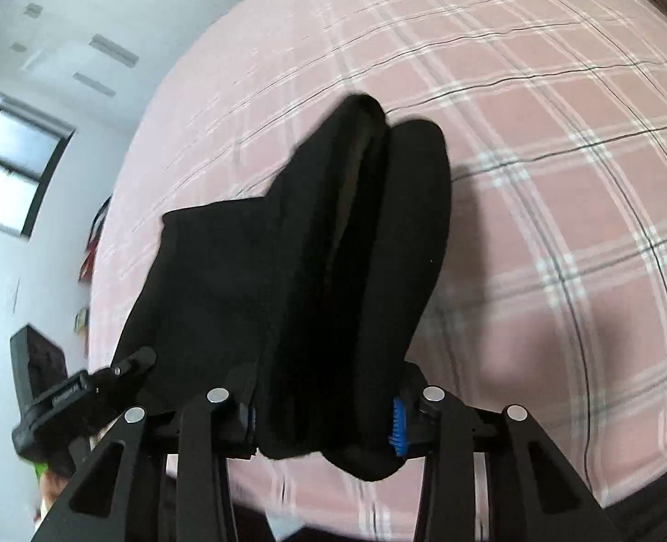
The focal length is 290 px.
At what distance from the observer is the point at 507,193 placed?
0.506 ft

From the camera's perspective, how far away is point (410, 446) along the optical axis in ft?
0.220

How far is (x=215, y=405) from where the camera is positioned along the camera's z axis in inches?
2.92

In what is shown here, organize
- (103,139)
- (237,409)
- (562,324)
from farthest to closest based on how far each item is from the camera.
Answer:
1. (103,139)
2. (562,324)
3. (237,409)

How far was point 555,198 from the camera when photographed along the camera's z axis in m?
0.135

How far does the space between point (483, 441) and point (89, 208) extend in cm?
271.6

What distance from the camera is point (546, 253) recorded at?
0.133 metres

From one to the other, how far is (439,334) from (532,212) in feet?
0.314

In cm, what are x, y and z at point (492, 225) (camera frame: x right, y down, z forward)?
(9.9, -2.8, 15.6)

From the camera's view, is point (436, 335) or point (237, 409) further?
point (436, 335)

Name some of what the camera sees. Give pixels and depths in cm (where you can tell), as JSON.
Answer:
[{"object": "bed", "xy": [555, 190], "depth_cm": 13.5}, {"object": "window", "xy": [5, 176]}]

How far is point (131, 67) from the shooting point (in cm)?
140.0

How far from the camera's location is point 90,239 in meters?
1.598

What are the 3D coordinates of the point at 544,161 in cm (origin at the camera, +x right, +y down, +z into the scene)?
(14.2, -7.3, 14.3)

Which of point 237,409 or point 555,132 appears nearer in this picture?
point 237,409

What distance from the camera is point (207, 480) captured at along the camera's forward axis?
4.6cm

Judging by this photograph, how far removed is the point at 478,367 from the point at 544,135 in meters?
0.165

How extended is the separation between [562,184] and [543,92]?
0.090 metres
